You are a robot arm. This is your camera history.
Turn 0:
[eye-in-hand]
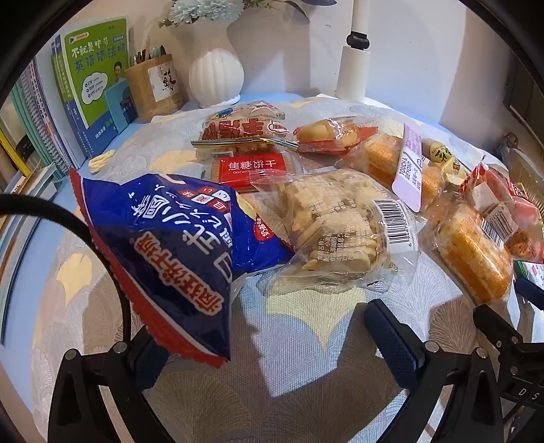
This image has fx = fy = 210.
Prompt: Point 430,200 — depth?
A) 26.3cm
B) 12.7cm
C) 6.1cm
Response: B) 12.7cm

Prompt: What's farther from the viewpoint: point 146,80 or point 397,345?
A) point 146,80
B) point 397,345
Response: A) point 146,80

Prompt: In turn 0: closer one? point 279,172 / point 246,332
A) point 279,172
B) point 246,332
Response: B) point 246,332

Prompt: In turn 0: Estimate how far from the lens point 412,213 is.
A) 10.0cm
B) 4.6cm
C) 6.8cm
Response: A) 10.0cm

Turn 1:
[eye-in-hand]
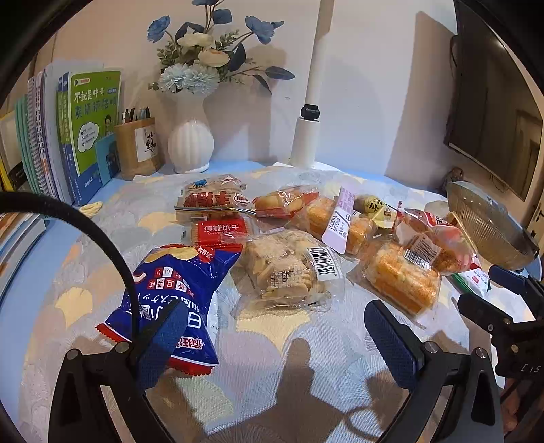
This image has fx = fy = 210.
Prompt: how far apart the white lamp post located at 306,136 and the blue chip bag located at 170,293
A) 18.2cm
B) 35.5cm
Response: B) 35.5cm

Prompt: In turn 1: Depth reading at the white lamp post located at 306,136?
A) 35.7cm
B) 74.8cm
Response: A) 35.7cm

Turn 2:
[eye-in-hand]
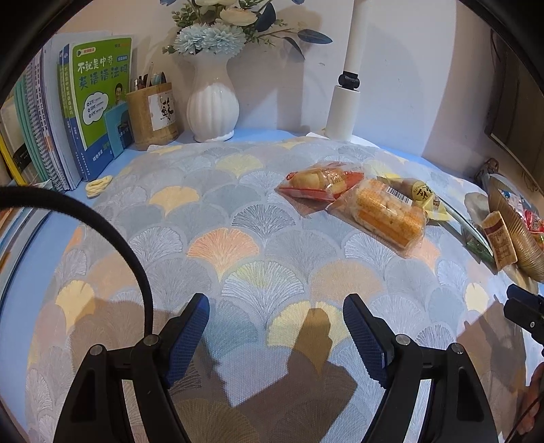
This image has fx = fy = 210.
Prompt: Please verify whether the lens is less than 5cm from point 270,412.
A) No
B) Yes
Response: A) No

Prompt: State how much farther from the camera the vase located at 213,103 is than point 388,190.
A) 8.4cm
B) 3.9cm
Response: A) 8.4cm

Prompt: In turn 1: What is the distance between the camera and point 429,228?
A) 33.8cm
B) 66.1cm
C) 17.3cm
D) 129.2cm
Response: C) 17.3cm

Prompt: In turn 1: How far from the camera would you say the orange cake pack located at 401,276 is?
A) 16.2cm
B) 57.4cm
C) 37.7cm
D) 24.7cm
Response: A) 16.2cm

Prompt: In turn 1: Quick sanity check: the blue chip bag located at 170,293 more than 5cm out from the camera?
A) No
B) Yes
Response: B) Yes

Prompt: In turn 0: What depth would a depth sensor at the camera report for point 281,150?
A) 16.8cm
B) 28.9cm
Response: A) 16.8cm

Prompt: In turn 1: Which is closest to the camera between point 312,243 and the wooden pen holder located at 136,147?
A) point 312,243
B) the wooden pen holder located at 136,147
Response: A) point 312,243

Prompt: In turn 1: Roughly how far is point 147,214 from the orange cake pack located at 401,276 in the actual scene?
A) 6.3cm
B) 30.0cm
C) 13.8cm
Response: B) 30.0cm

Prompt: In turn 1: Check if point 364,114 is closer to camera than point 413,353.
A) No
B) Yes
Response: A) No

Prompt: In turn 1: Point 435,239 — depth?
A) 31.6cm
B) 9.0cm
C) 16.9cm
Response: C) 16.9cm

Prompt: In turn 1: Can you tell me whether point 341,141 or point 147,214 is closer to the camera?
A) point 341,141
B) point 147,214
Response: B) point 147,214

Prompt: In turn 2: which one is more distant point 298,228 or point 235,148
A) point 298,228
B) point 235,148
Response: B) point 235,148

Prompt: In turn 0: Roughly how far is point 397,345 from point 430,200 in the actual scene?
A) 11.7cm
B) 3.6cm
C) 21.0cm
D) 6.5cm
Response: A) 11.7cm

